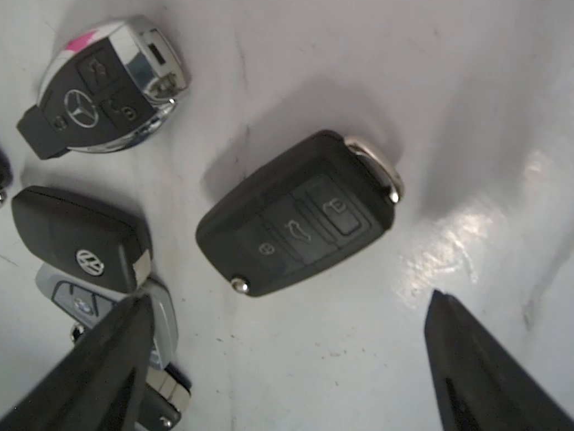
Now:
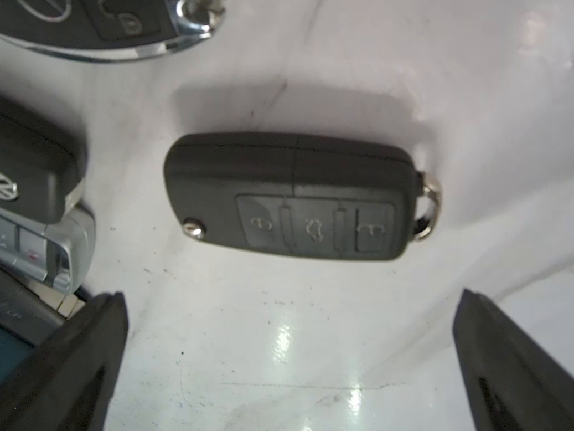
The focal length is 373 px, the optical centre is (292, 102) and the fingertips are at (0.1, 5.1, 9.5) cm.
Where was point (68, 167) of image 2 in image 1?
[130, 238]
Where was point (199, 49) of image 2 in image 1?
[188, 122]
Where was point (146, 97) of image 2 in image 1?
[170, 171]
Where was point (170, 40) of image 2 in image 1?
[153, 116]
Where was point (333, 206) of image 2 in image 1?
[290, 200]
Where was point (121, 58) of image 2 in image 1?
[133, 139]
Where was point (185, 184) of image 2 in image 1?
[211, 237]
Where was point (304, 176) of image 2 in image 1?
[265, 187]
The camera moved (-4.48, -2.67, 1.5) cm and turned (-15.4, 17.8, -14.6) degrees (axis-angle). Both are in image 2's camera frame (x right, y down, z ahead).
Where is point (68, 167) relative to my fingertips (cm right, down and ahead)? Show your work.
Match in image 1: (130, 238)
Lens distortion: small
With the camera's turn undone = (130, 238) rotated by (15.4, -17.8, 14.6) degrees = (-44, 82)
Parallax in x = -44 - 68 = -112 px
Pixels from centre = -44 - 292 = -336 px
Depth = (focal length * move right - pixels from centre * move ahead) / parallax = (373 * (-4.48) - (-336) * 1.5) / (-112) = (-1671.04 - (-504)) / (-112) = -1167.04 / (-112) = 10.4 cm
Right of the camera = (x - centre x) * depth / focal length = (68 - 292) * 10.4 / 373 = -6.2 cm
Down from the camera = (y - centre y) * depth / focal length = (167 - 102) * 10.4 / 373 = 1.8 cm
Offset = (right, down, depth) - fingertips = (-6.2, 1.8, 10.4) - (0.1, 5.1, 9.5) = (-6.3, -3.3, 0.9) cm
Would the fingertips close on that exact spot? no
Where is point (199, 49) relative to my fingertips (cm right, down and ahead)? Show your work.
Match in image 1: (188, 122)
Lens distortion: small
With the camera's turn undone = (188, 122) rotated by (15.4, -17.8, 14.6) degrees = (52, -34)
Parallax in x = 52 - 199 = -147 px
Pixels from centre = 52 - 292 = -240 px
Depth = (focal length * move right - pixels from centre * move ahead) / parallax = (373 * (-4.48) - (-240) * 1.5) / (-147) = (-1671.04 - (-360)) / (-147) = -1311.04 / (-147) = 8.9 cm
Right of the camera = (x - centre x) * depth / focal length = (199 - 292) * 8.9 / 373 = -2.2 cm
Down from the camera = (y - centre y) * depth / focal length = (49 - 102) * 8.9 / 373 = -1.3 cm
Offset = (right, down, depth) - fingertips = (-2.2, -1.3, 8.9) - (0.1, 5.1, 9.5) = (-2.3, -6.4, -0.6) cm
Would the fingertips close on that exact spot? no
